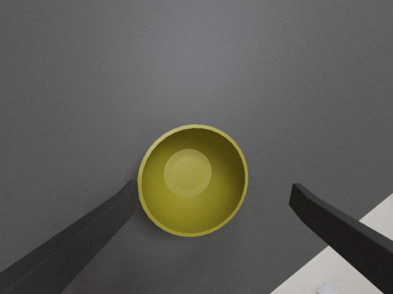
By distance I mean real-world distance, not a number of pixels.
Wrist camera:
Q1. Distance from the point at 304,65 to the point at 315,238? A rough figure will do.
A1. Estimated: 0.22 m.

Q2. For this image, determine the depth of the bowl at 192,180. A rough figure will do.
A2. Its depth is about 0.19 m.

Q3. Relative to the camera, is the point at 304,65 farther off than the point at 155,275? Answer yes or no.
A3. yes

